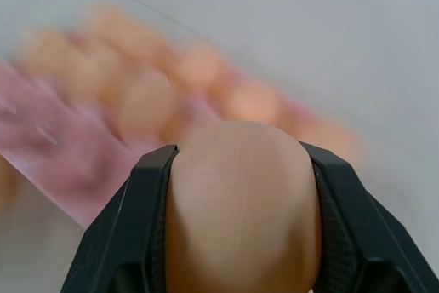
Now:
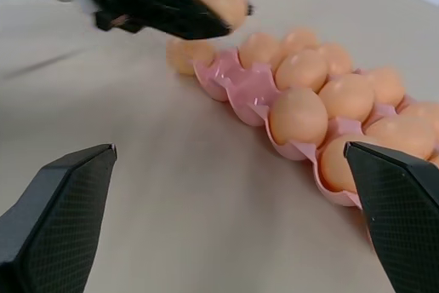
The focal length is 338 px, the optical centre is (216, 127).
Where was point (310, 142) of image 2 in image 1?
hidden
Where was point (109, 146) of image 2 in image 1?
on the gripper
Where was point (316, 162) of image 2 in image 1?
hidden
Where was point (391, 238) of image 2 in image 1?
on the gripper
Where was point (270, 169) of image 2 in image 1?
hidden
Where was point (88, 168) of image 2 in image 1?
on the gripper
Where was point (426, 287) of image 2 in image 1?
on the gripper
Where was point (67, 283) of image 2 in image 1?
on the gripper
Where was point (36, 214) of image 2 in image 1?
on the gripper
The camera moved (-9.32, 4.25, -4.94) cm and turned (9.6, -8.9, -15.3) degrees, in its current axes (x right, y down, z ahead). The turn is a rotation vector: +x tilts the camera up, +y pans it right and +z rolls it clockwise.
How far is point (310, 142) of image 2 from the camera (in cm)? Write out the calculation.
In image 1: hidden, so can't triangulate
Depth ≈ 23.0 cm
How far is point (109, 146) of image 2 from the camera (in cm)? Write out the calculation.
In image 1: it moves with the camera, so can't triangulate
Depth ≈ 9.8 cm
